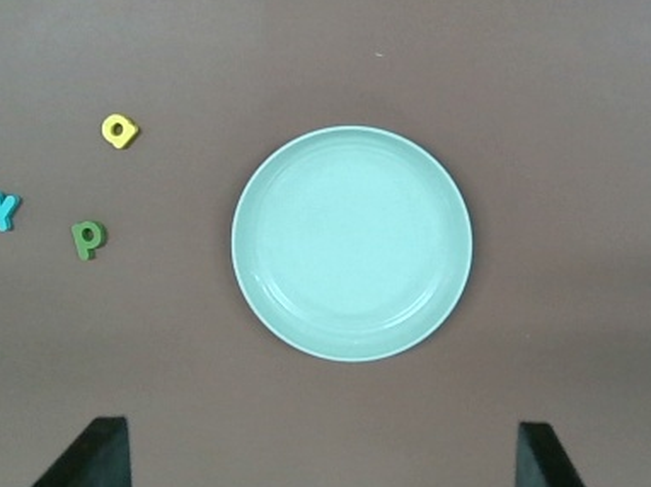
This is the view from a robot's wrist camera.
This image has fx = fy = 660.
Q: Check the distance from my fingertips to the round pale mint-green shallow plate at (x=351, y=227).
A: 40.1cm
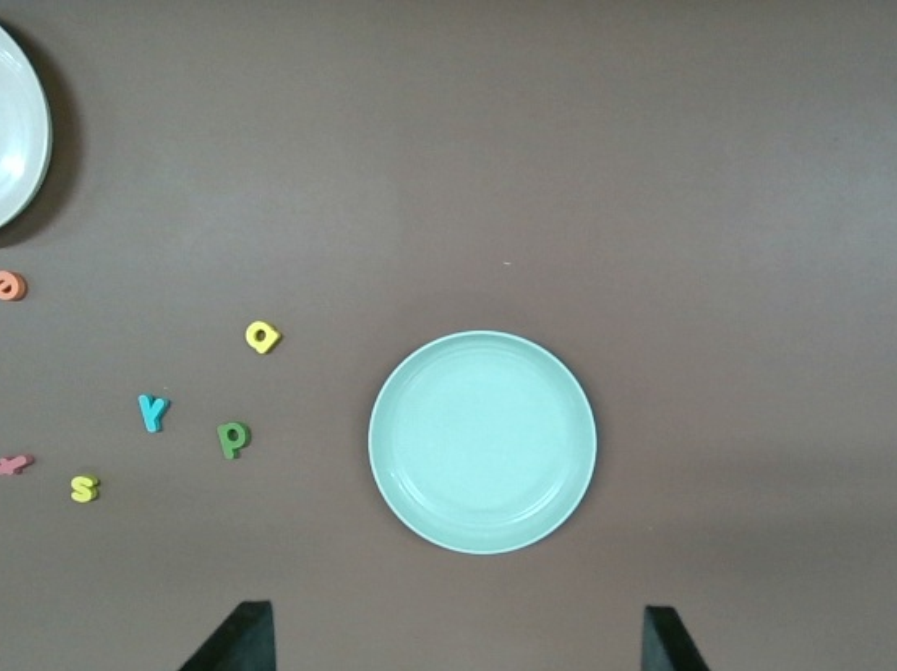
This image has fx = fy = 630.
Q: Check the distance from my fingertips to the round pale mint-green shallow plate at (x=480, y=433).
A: 40.4cm
